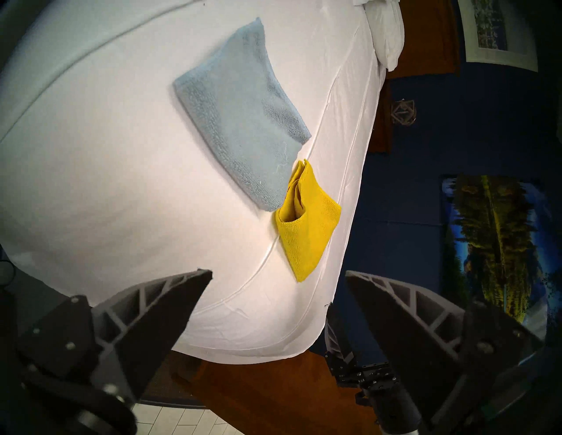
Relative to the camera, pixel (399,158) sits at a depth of 1.8 m.
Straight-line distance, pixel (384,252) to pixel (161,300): 1.5 m.
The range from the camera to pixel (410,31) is 1.3 m.
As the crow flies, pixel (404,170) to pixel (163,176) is 1.9 m.
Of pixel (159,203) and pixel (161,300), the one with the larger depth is pixel (159,203).
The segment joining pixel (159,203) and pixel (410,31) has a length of 2.1 m.
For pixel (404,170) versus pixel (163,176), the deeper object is pixel (404,170).
